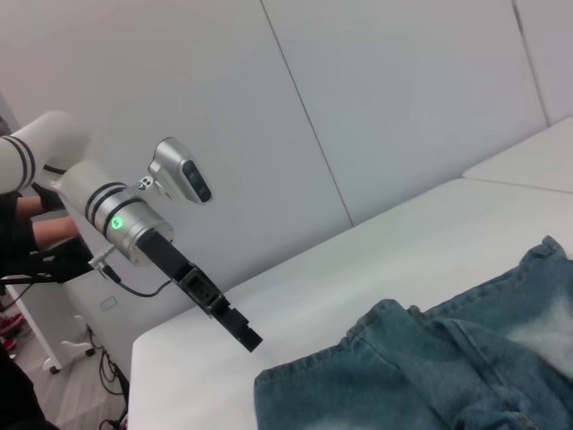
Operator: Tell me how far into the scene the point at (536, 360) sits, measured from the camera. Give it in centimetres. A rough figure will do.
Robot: I'd estimate 39 centimetres.
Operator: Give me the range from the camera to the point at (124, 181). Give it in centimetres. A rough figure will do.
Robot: Roughly 80 centimetres from the viewpoint.
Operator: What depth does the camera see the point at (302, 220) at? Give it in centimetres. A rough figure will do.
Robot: Depth: 89 centimetres.
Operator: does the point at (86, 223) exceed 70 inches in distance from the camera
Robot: No
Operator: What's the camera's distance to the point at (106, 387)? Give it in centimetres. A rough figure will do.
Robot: Roughly 253 centimetres.
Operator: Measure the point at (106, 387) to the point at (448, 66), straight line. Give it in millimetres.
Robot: About 2234 millimetres.
